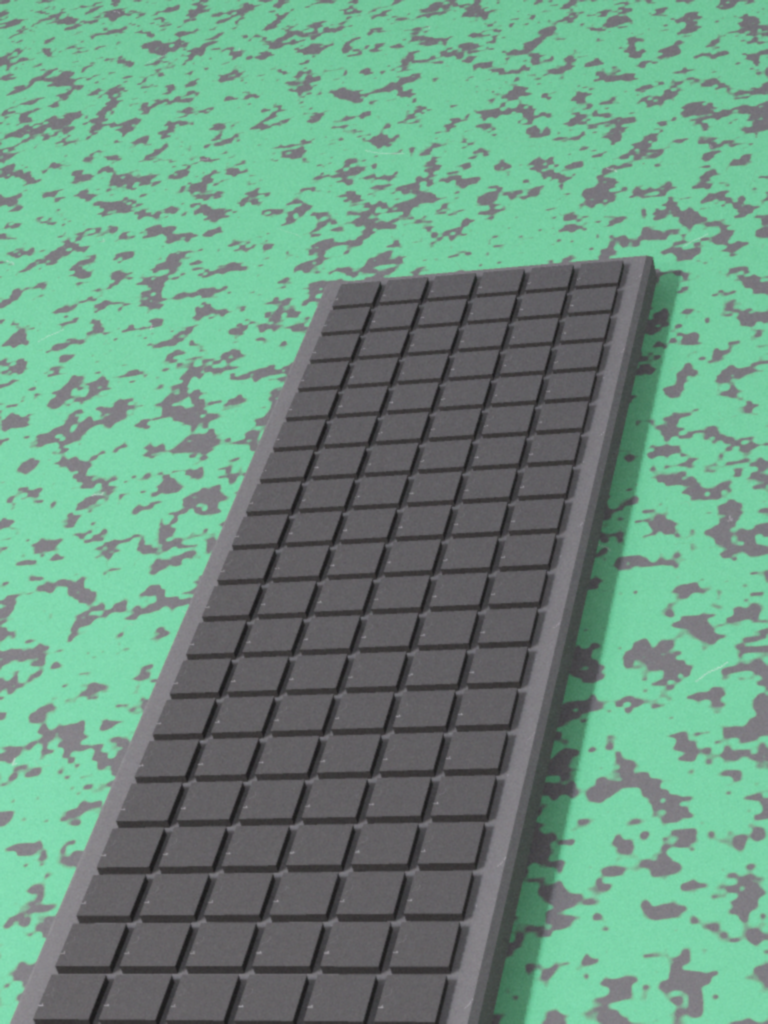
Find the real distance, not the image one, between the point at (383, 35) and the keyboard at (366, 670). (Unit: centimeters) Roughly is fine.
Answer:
51
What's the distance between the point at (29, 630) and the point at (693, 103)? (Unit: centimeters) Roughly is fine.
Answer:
40
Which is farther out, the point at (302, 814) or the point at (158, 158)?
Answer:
point at (158, 158)
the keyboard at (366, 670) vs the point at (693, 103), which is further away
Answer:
point at (693, 103)
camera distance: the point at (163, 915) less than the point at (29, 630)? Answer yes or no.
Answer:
yes
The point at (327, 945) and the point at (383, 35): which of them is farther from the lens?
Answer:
point at (383, 35)
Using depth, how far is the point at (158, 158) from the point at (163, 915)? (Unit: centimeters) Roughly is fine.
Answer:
52
